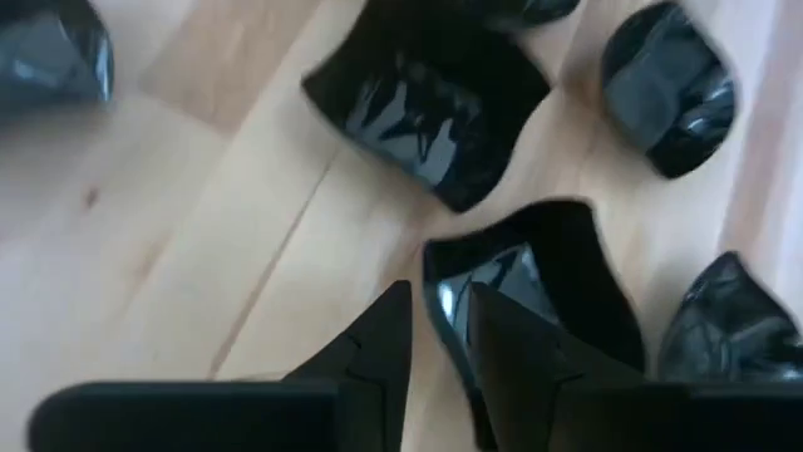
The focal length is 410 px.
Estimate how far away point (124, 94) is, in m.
0.181
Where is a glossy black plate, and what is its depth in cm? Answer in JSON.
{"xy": [428, 88], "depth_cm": 18.3}
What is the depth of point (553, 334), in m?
0.075
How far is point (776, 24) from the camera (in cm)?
29.3
